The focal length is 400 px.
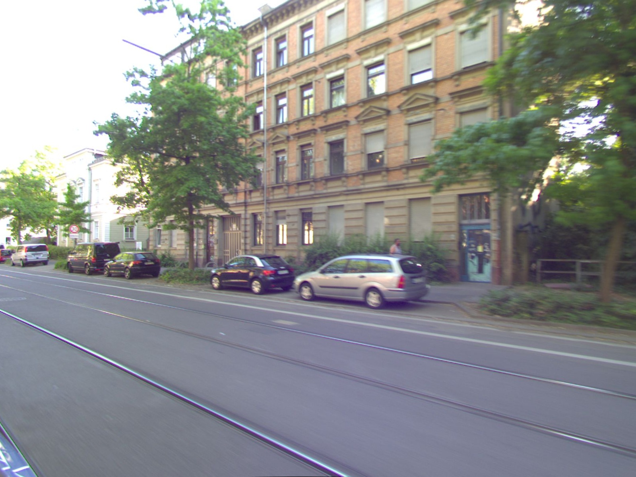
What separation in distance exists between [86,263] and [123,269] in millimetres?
4891

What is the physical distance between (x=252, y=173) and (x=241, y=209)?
8284mm

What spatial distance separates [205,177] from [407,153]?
979cm

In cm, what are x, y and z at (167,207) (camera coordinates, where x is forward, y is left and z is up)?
(1801, 695, 137)

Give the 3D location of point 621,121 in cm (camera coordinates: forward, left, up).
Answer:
(817, -606, 227)

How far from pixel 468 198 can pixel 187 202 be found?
42.2ft

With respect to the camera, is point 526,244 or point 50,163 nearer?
point 526,244

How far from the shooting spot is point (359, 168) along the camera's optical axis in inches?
768

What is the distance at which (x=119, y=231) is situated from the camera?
3971cm

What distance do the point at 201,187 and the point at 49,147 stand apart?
146ft

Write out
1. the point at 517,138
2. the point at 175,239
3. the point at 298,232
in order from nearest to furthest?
the point at 517,138 < the point at 298,232 < the point at 175,239

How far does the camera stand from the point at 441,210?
16815 millimetres

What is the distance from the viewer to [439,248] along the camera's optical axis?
16.0 meters

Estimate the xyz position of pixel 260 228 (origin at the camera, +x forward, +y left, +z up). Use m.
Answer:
(24.42, 3.56, 0.58)

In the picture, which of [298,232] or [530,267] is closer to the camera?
[530,267]

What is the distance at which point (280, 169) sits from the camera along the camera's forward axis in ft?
78.2

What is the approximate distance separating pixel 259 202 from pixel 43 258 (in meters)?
22.5

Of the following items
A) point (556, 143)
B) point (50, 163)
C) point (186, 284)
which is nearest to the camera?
point (556, 143)

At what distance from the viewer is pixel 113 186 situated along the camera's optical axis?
39.4 meters

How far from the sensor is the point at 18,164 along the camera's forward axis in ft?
125

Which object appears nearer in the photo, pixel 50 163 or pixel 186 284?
pixel 186 284

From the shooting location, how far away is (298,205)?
868 inches

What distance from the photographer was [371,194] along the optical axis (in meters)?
19.1
